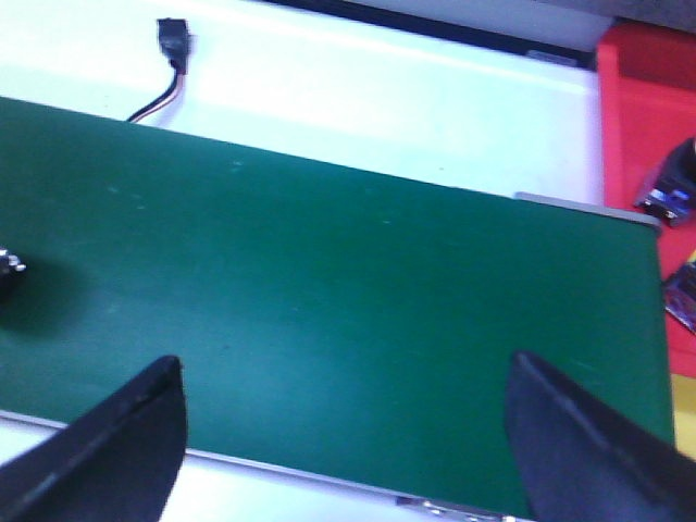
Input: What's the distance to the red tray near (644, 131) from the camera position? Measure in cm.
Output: Roughly 39cm.
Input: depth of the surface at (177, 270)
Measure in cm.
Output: Roughly 25cm.
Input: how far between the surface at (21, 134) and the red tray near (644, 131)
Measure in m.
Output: Roughly 0.40m.
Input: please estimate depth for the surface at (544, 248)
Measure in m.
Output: Roughly 0.27m.
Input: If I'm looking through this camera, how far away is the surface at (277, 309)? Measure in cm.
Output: Roughly 24cm.
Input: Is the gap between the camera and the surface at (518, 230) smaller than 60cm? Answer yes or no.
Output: Yes.
